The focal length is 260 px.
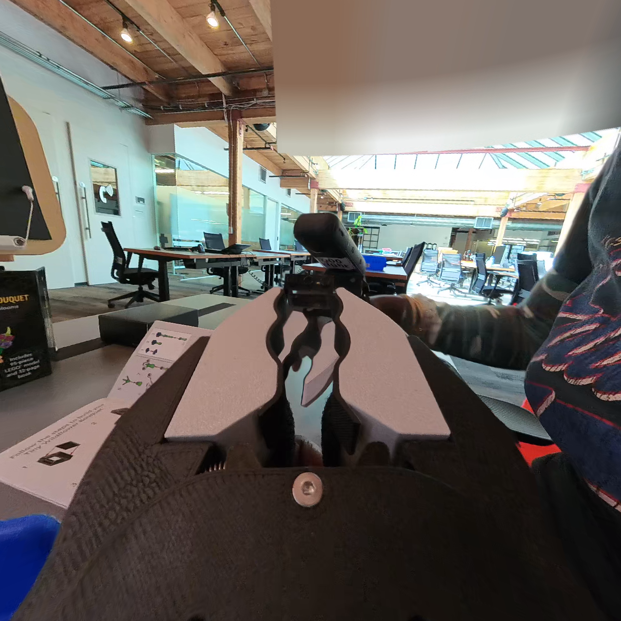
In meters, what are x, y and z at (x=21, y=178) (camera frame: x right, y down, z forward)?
(-0.422, -0.194, 0.381)

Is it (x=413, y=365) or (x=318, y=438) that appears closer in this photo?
(x=413, y=365)

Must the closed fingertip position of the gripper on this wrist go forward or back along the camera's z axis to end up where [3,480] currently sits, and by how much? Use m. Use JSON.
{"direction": "forward", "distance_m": 0.044}

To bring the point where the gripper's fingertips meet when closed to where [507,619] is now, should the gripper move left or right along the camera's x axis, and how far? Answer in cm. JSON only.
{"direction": "right", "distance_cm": 2.8}

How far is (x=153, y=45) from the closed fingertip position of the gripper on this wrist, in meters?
5.501

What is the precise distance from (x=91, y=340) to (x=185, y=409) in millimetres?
517

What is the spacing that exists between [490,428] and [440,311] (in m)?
0.298

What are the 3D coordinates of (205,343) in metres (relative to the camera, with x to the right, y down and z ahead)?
(-0.037, 0.012, 0.090)

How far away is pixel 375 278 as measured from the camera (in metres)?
1.900

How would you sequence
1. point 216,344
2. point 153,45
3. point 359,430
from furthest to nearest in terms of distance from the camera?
point 153,45
point 216,344
point 359,430

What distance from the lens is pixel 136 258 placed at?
4713mm

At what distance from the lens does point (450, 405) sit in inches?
2.72

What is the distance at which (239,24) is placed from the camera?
10.418 feet

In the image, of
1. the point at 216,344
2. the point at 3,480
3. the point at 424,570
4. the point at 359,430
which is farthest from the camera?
the point at 3,480

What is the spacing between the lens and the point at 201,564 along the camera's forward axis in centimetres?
4.1

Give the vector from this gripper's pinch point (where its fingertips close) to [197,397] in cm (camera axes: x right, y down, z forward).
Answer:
(-3.1, 3.4, -7.2)

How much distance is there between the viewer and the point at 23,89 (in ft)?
10.829

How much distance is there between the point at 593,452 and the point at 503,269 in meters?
4.860

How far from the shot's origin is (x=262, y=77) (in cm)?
402.5

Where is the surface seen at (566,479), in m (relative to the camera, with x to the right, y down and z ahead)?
(0.209, 0.138, 0.213)

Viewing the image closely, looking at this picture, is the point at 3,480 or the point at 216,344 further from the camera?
the point at 3,480

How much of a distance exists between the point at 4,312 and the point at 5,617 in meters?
0.340

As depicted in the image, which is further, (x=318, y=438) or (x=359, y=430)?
(x=318, y=438)

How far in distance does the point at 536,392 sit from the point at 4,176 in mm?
680

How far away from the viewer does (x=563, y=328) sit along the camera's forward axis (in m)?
0.215

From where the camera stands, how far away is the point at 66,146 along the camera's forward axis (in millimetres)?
3796

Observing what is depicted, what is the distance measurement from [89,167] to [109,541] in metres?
5.822
